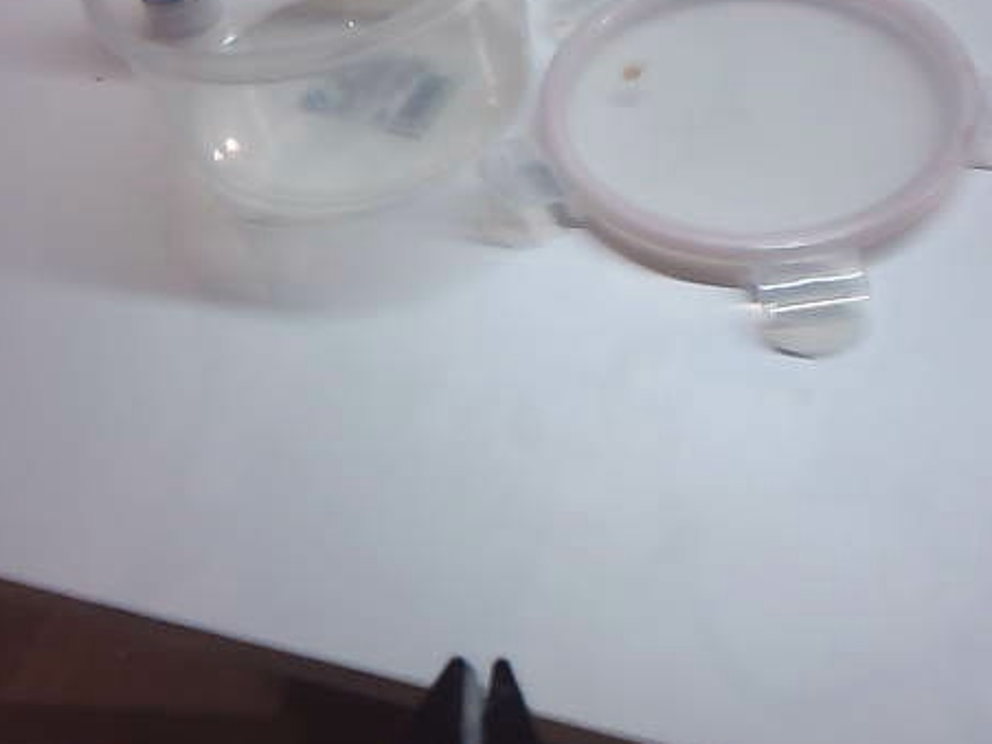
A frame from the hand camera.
Check whether the lid at (745,117) sits less than 0.4 meters away from the jaw tips. (yes/no) Yes.
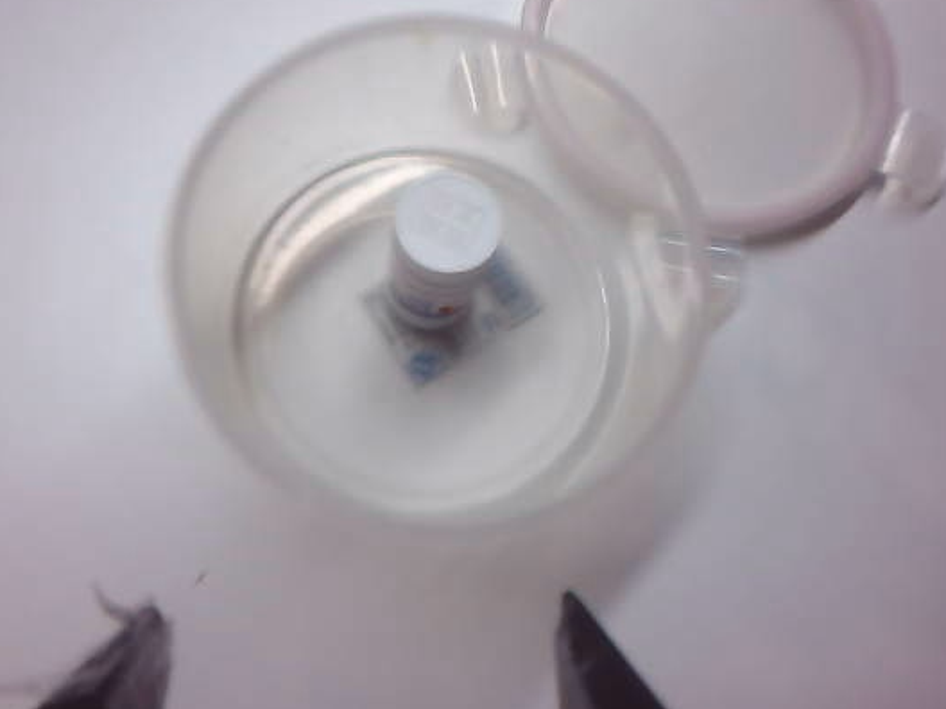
Check whether the lid at (730,15) sits less than 0.7 meters away from the jaw tips. (yes/no) Yes.
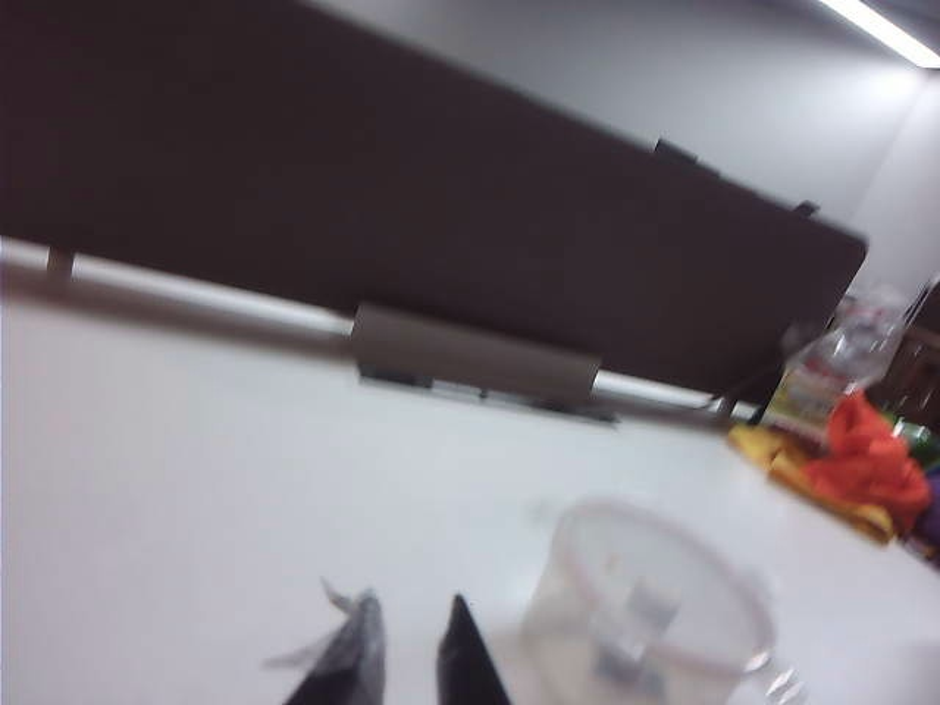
Check whether the lid sits less than 0.62 meters away from the jaw tips. (yes/no) Yes.
